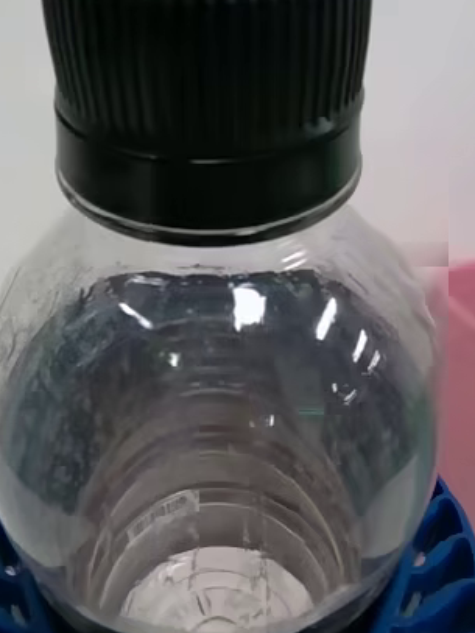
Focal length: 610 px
(1) I want to know how far point [447, 387] is from point [432, 156]. (in inches) A rough figure will do. Reply in plain English.
Solution: Estimated: 5 inches.
(2) I'd like the distance from the camera to point [474, 95]. (in inches) A rough figure will do. Reply in plain English.
Solution: Roughly 14 inches from the viewpoint.
(3) Point [432, 156] vs point [8, 2]: how much deeper into the scene is the first in inches? A rough figure will do. Reply in plain English.
Solution: by 3 inches
